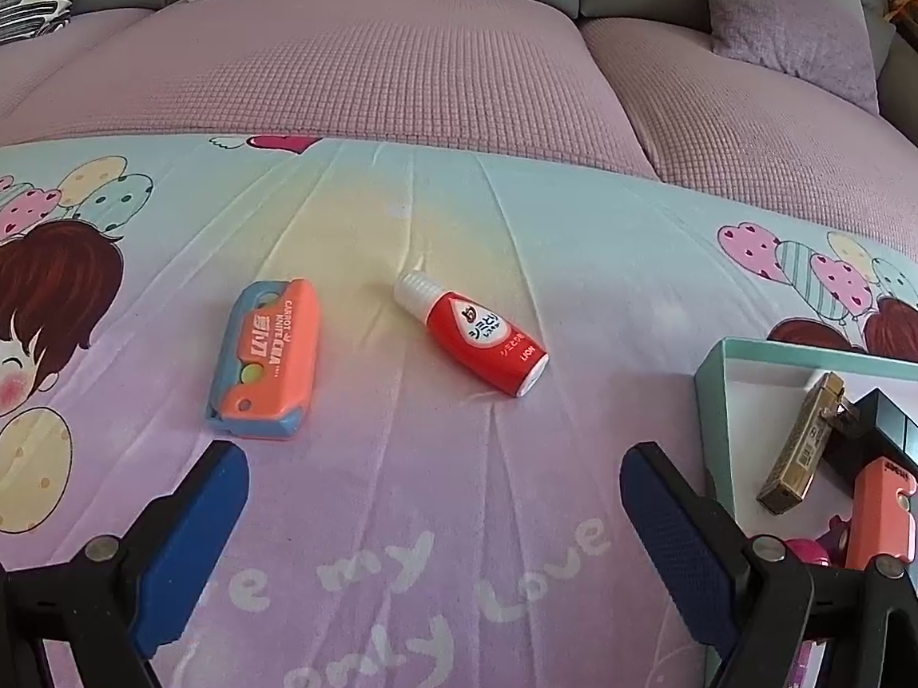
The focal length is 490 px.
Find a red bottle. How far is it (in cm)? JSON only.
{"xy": [479, 337], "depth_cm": 20.2}
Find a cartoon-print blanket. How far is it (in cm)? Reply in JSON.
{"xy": [435, 604], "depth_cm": 15.0}
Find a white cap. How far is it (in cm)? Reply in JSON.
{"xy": [417, 291], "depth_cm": 22.0}
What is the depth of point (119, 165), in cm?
29.5
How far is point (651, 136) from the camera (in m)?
0.434
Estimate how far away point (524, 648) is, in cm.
14.0
